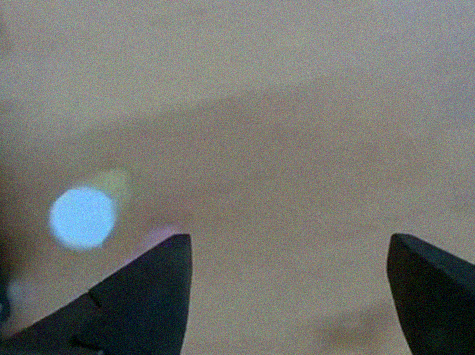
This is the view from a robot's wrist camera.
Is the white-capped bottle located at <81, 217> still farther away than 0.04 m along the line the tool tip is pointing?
yes

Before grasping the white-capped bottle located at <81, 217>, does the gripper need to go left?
yes

